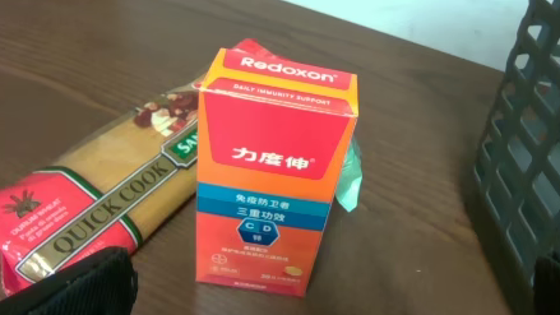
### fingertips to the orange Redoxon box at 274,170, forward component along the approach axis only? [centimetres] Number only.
9.6

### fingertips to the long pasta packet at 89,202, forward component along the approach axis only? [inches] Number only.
5.1

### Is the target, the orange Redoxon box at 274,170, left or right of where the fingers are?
left

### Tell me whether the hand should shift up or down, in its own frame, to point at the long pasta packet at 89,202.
down

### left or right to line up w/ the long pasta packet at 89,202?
left

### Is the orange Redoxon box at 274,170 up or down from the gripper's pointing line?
down

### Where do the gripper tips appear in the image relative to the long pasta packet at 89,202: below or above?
below

